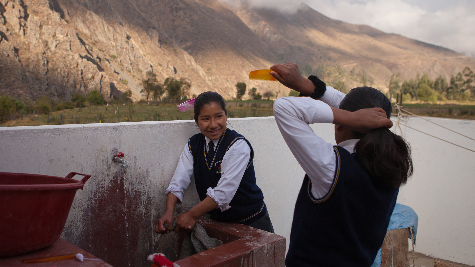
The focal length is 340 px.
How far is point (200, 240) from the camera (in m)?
1.905
